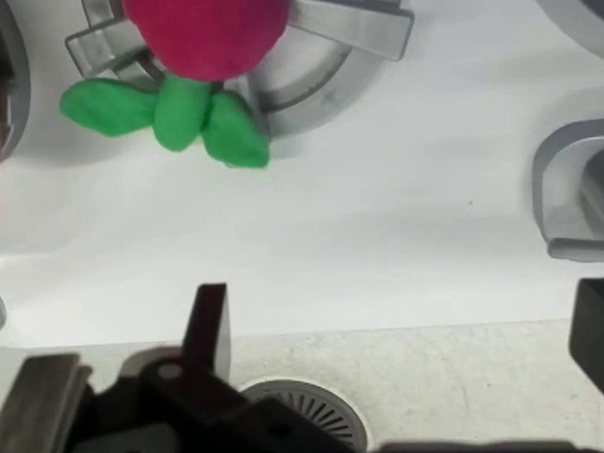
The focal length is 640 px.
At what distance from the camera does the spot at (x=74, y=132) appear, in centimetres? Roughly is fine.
about 31 centimetres
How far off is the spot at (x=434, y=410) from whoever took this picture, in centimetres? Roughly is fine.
about 101 centimetres
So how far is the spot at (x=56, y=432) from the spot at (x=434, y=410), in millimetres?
about 978 millimetres
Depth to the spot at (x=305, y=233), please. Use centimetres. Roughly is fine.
about 31 centimetres
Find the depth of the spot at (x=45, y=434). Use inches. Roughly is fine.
about 4 inches
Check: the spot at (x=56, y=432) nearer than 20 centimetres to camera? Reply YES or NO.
YES
